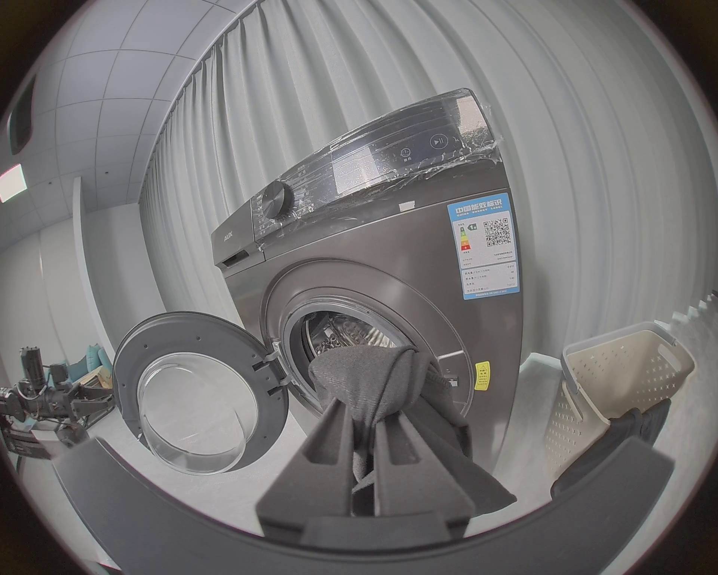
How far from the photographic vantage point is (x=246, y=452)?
38.5 centimetres

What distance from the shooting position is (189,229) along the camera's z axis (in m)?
1.434

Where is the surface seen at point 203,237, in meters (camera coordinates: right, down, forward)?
(-1.299, -0.407, 1.320)

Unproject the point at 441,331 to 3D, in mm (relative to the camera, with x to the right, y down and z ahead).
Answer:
(112, 60, 250)

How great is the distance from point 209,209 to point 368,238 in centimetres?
153.4

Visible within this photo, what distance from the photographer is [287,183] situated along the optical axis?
0.272 m

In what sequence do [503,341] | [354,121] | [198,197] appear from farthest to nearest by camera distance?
[198,197], [354,121], [503,341]

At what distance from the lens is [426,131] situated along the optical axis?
17.0 centimetres

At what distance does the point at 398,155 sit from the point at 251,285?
379 mm

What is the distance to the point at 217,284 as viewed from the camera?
4.595 ft

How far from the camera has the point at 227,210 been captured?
3.463 feet

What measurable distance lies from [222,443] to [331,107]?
1.312 meters

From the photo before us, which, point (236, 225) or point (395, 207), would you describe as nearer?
point (395, 207)

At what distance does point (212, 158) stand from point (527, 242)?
6.225 ft

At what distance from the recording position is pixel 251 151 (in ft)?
2.894

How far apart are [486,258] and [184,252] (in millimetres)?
2485

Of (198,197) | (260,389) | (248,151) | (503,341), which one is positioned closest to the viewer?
(503,341)

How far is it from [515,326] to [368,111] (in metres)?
0.863

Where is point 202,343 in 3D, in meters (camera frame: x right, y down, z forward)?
(-0.345, 0.125, 0.346)

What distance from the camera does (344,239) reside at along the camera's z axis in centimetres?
25.9

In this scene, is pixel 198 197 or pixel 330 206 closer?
pixel 330 206

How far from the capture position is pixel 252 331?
469 millimetres

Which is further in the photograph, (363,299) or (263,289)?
(263,289)
